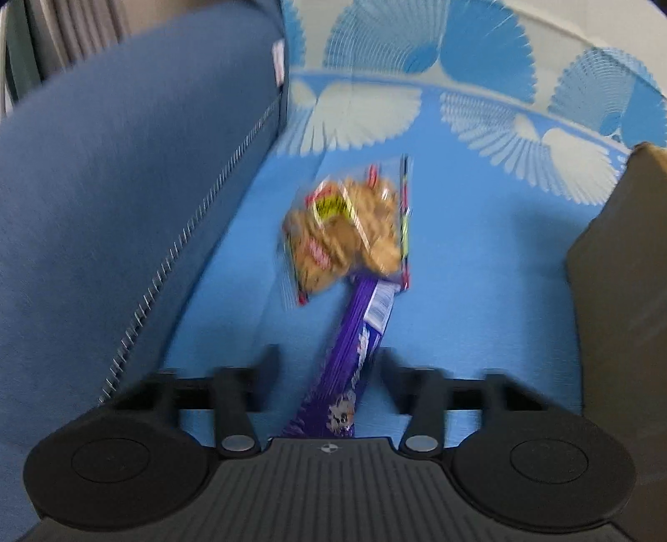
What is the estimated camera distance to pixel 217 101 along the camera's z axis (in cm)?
21.3

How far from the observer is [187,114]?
0.180 meters

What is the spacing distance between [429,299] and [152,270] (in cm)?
17.9

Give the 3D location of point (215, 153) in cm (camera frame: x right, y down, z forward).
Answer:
(-9.5, -10.4, 22.7)

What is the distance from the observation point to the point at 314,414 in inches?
5.47

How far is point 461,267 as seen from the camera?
207 mm

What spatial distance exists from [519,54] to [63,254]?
18.76 inches

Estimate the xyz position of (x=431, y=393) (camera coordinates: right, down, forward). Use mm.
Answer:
(27, 31, 78)

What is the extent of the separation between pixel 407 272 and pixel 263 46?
284 millimetres

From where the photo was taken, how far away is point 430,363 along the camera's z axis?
0.169 meters

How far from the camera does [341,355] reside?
15.4 cm

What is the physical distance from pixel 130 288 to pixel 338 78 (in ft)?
1.133

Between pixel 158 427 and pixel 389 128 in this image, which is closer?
pixel 158 427

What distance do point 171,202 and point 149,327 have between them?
84 millimetres

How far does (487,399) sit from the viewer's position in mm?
71

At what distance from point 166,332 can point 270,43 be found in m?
0.318

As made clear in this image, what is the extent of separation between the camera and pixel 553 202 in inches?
9.62

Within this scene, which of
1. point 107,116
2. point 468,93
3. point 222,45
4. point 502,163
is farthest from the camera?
point 468,93

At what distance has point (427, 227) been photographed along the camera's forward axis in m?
0.230

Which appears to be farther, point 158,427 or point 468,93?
point 468,93

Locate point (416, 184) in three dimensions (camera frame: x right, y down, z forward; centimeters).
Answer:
(7.5, -8.4, 26.0)

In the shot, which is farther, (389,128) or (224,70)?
(389,128)

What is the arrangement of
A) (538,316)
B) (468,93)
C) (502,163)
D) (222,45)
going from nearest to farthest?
(538,316) < (222,45) < (502,163) < (468,93)
